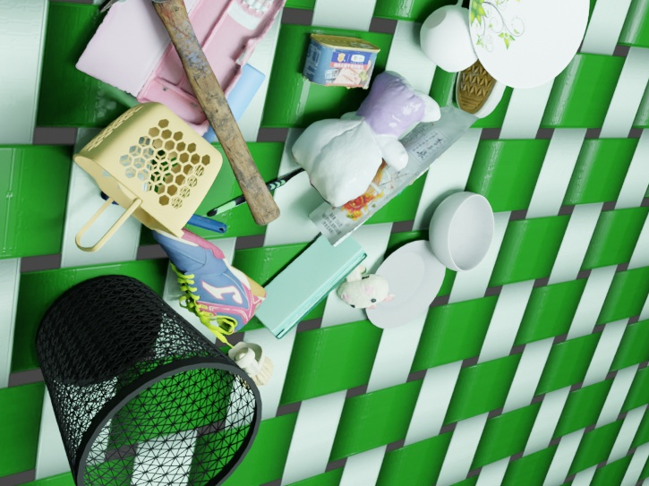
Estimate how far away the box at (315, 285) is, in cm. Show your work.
Edge pixels: (261, 323), (352, 236)
True size ≈ 19.1 cm
Size in the image = sqrt((352 - 261)^2 + (323 - 236)^2) = 126 px
Focal length ≈ 820 px
Distance = focal length * true size / size in the image = 820 * 19.1 / 126 = 124.3 cm
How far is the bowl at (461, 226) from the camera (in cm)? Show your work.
Edge pixels: (461, 191), (461, 271)
True size ≈ 13.6 cm
Size in the image = 271 - 191 = 80 px
Distance = focal length * true size / size in the image = 820 * 13.6 / 80 = 139.4 cm
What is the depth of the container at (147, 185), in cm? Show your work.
Edge pixels: (77, 247), (221, 155)
True size ≈ 18.9 cm
Size in the image = sqrt((221 - 77)^2 + (247 - 155)^2) = 171 px
Distance = focal length * true size / size in the image = 820 * 18.9 / 171 = 90.6 cm
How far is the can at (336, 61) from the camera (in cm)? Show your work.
Edge pixels: (305, 55), (374, 68)
True size ≈ 9.4 cm
Size in the image = sqrt((374 - 305)^2 + (68 - 55)^2) = 70 px
Distance = focal length * true size / size in the image = 820 * 9.4 / 70 = 110.1 cm
